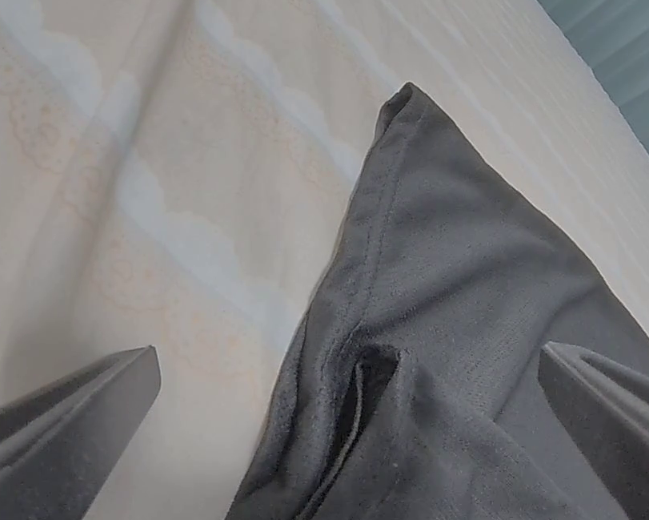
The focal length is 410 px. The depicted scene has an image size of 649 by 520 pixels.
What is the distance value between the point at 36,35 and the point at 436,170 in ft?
0.578

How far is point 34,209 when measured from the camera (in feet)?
0.295

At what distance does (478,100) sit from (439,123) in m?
0.112

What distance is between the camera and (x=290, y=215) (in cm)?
14.3

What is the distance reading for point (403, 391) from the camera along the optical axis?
13.0 cm

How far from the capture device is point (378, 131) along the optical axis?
0.625ft

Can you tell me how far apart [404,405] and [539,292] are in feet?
0.443

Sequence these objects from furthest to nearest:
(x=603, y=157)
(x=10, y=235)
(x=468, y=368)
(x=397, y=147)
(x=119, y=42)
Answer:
(x=603, y=157) → (x=397, y=147) → (x=468, y=368) → (x=119, y=42) → (x=10, y=235)

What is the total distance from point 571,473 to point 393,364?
0.138 m

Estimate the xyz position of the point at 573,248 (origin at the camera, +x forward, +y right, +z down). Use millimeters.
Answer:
(266, 173, -1)

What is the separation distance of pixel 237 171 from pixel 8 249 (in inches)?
2.87

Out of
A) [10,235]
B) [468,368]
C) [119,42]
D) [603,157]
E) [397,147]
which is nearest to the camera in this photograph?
[10,235]

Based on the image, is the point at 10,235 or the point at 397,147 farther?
the point at 397,147

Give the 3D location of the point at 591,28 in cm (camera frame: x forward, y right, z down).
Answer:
(118.7, 99.9, -80.3)

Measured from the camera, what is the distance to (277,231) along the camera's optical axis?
0.138m

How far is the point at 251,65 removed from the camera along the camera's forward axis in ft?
0.502

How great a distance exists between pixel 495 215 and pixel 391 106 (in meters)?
0.084

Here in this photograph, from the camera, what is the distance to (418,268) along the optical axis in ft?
0.546

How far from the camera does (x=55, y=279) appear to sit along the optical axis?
0.290 feet

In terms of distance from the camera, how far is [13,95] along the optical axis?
9.1cm

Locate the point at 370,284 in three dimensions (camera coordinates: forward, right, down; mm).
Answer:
(146, 16, 9)

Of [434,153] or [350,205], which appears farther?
[434,153]

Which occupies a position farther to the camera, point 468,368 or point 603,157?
point 603,157
